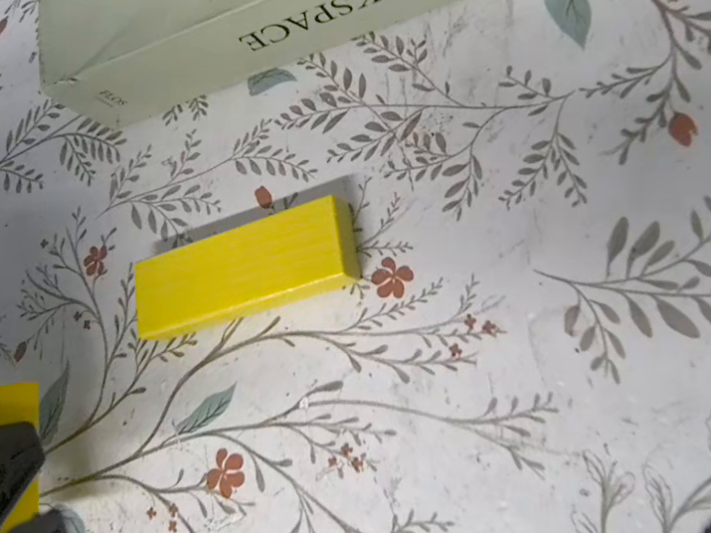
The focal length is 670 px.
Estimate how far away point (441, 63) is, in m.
0.255
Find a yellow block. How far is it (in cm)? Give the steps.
Position in the image: (284, 258)
Edges: (232, 230), (257, 312)
Apparent size = √((257 − 232)² + (312 − 230)²) = 86 px
Physical size ≈ 3.1 cm
Distance = focal length × physical size / apparent size = 670 × 3.1 / 86 = 24.2 cm
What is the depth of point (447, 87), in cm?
25.2
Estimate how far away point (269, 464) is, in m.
0.239
